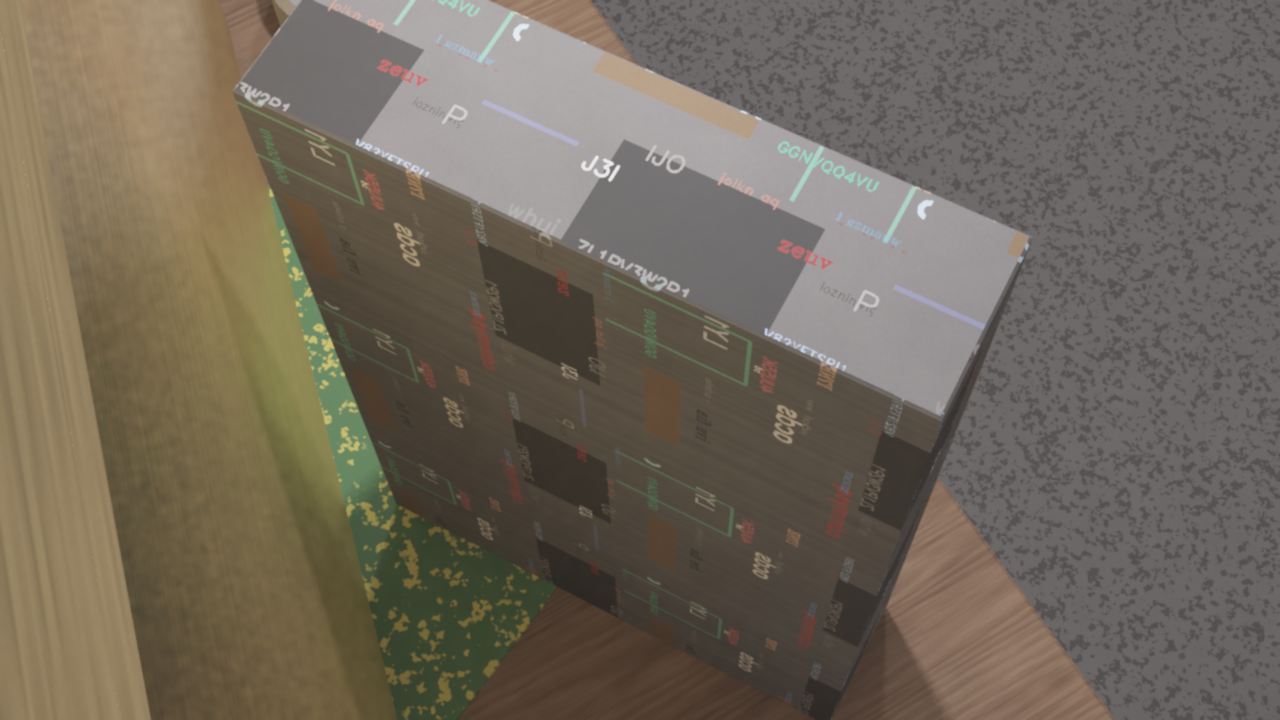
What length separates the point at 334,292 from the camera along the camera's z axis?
515mm

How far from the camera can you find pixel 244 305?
20.30 inches

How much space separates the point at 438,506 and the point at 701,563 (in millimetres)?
142

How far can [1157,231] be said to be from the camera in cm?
145.1

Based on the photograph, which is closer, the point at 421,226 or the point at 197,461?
the point at 197,461

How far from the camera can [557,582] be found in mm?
670

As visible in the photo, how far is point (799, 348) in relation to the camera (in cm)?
39.5

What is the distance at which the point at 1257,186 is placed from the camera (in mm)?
1469

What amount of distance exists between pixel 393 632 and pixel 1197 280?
0.961 m

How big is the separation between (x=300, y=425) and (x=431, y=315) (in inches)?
4.76

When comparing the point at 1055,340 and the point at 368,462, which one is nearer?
the point at 368,462

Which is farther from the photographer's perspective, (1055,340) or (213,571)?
(1055,340)

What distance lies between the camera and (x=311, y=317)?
2.392ft

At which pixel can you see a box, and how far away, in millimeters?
[628,324], 428 millimeters

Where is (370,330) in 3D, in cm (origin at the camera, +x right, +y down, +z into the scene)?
(-8.3, -0.9, 52.8)

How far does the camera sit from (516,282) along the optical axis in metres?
0.440

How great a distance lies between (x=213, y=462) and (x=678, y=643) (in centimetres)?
32.6

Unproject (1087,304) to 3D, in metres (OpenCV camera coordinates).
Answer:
(0.371, -0.046, 1.423)
